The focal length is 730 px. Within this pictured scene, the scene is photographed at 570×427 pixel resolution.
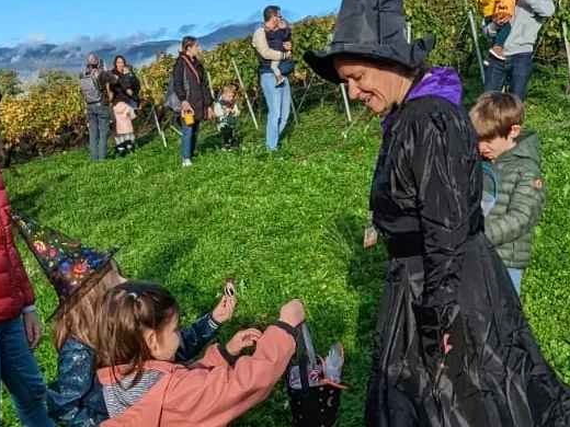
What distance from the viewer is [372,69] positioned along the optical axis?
300 cm

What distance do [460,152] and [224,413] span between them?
135cm

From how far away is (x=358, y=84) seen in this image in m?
3.07

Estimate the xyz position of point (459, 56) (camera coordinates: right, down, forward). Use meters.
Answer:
(3.56, -3.19, 15.24)

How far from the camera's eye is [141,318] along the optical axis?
2.74 meters

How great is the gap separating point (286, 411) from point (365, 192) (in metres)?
4.54

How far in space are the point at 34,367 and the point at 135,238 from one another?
5270mm

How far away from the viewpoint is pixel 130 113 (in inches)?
622

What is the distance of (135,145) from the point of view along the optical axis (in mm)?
16352

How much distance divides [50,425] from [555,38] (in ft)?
40.5

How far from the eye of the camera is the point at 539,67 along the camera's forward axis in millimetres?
14424

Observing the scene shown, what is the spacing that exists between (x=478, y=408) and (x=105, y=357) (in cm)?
155

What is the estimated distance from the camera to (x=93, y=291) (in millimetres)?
3193

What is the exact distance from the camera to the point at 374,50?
2.86 metres

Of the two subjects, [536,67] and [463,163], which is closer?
[463,163]

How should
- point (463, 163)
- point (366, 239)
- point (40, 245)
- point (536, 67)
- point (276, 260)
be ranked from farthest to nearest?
point (536, 67) → point (276, 260) → point (366, 239) → point (40, 245) → point (463, 163)

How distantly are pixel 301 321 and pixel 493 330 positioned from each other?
2.70 feet

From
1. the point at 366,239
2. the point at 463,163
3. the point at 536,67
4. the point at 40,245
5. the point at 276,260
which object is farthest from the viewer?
the point at 536,67

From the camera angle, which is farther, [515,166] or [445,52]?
[445,52]

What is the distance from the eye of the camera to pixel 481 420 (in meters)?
3.02

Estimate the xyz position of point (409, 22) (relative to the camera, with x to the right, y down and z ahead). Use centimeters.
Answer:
(246, -379, 1487)

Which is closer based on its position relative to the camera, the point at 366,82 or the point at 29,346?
the point at 366,82

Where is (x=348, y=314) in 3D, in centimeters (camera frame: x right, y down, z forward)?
(52, 85, 604)
